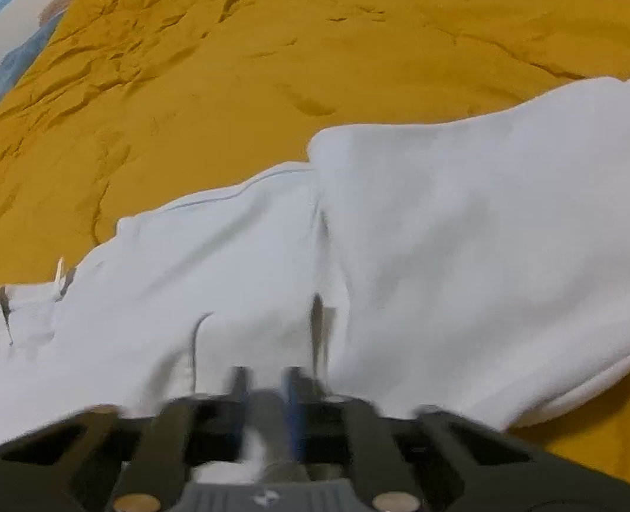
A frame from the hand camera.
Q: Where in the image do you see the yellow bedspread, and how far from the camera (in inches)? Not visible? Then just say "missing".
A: [273, 23], 21.1 inches
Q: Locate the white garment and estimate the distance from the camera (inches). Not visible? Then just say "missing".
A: [450, 242], 7.0 inches
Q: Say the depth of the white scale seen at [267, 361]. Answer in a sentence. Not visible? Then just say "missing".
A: missing
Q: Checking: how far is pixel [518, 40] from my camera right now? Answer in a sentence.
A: The range from the camera to pixel [518, 40] is 11.1 inches.
